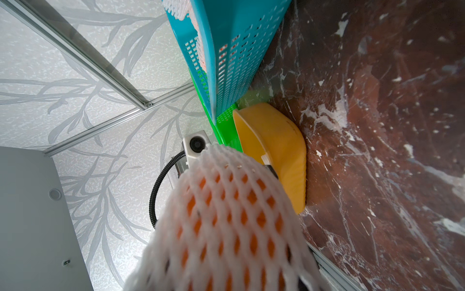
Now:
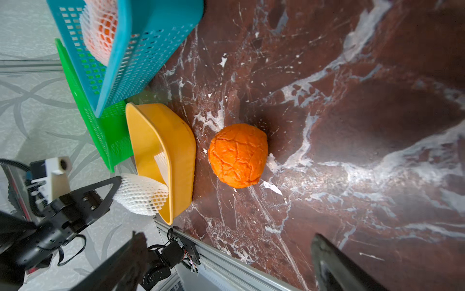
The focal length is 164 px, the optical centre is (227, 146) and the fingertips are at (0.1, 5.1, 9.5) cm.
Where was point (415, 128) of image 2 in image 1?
out of view
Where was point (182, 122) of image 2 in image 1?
[286, 120]
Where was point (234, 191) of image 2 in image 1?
[372, 214]
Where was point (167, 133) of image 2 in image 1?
[269, 137]
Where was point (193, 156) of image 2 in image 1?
[303, 159]
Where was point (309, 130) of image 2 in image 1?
out of view
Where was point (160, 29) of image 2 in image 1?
[249, 26]
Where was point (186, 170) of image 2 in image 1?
[296, 175]
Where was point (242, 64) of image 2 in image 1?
[382, 18]
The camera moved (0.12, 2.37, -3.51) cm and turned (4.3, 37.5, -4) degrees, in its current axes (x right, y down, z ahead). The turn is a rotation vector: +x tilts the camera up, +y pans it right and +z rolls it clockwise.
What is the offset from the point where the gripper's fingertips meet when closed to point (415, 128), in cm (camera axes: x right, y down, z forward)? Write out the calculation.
Match in image 1: out of view, so can't triangulate
Depth ≈ 10.7 cm
Right of the camera ≈ 12.4 cm
Down from the camera ≈ -1.1 cm
Offset = (right, down, depth) − fingertips = (12.4, -1.1, 10.7) − (0.1, 5.1, 9.5) = (12.3, -6.2, 1.2) cm
Would the fingertips close on that exact spot? no
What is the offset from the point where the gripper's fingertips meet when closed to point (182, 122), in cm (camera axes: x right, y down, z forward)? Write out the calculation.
Match in image 1: (286, 120)
Lens distortion: small, but non-square pixels can throw off triangulation
Depth ≈ 28.9 cm
Right of the camera ≈ -8.0 cm
Down from the camera ≈ -4.0 cm
Offset = (right, down, depth) − fingertips = (-8.0, -4.0, 28.9) − (0.1, 5.1, 9.5) = (-8.1, -9.1, 19.4) cm
Would the fingertips close on that exact spot? no
